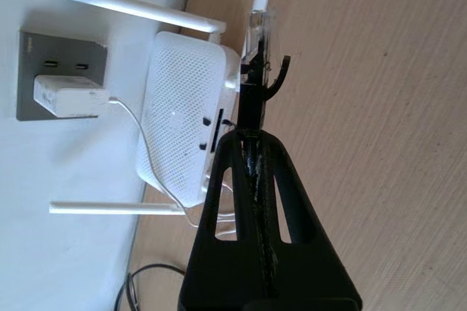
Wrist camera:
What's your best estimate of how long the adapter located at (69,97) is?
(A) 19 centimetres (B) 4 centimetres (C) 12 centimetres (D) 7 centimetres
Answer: D
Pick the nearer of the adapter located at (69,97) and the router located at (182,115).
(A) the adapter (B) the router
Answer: A
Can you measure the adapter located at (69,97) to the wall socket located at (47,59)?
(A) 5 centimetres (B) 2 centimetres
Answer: A
